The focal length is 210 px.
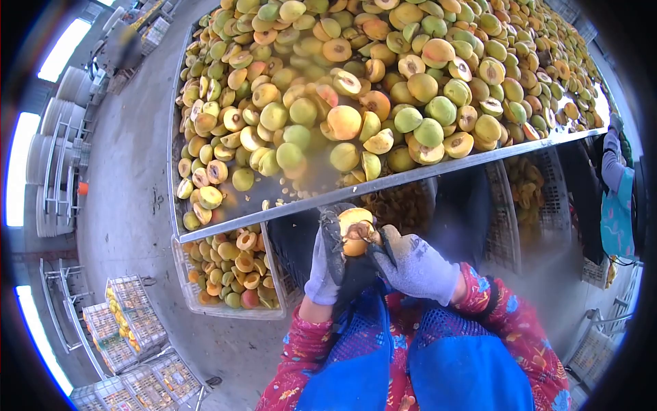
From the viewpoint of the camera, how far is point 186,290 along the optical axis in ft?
2.375

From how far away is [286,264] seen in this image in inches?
19.99

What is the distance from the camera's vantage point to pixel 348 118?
36.0cm

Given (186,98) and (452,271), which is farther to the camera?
(186,98)

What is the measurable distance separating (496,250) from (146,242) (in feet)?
7.022

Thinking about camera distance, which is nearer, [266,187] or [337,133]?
[337,133]

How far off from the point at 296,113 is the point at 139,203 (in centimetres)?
162.8

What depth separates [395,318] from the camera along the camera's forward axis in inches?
11.48

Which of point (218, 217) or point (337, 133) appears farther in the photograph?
point (218, 217)

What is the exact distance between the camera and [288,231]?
49.3cm

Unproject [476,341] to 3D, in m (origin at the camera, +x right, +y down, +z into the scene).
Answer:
(0.185, 0.164, 0.171)

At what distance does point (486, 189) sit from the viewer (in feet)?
1.333

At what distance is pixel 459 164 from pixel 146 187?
1836 millimetres

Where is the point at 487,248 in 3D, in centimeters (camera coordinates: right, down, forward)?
(67.3, 16.8, 68.3)

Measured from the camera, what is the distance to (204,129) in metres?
0.463

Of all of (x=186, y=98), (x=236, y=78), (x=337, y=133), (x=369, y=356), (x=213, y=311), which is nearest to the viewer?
(x=369, y=356)

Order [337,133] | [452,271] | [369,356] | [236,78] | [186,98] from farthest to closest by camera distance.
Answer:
[186,98] → [236,78] → [337,133] → [452,271] → [369,356]

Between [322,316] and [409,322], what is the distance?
0.460ft

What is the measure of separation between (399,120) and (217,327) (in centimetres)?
133.2

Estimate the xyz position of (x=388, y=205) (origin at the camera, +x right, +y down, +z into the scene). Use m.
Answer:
(0.193, -0.009, 0.645)

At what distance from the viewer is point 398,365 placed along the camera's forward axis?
0.670 feet

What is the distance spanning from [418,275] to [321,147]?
0.341 metres

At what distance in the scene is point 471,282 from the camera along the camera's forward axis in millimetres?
237
